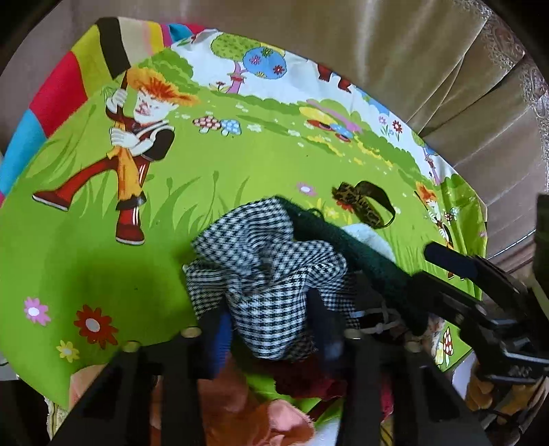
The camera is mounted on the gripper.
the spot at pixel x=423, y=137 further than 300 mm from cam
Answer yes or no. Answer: Yes.
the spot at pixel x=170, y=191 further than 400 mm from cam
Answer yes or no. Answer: No.
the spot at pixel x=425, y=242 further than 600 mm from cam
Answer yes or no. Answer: No.
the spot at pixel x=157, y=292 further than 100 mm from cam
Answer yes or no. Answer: Yes.
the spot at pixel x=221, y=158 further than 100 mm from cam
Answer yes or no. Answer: Yes.
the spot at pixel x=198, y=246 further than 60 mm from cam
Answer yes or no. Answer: Yes.
